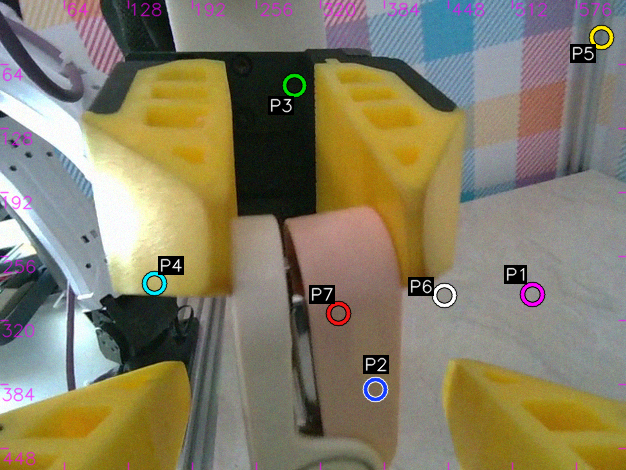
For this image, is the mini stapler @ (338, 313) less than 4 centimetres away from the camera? no
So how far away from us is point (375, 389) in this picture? roughly 6 centimetres
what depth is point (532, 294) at roughly 48 centimetres
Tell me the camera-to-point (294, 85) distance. roughly 12 centimetres
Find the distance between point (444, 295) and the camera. roughly 51 centimetres
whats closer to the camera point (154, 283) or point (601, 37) point (154, 283)
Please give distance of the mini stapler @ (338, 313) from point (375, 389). roughly 2 centimetres
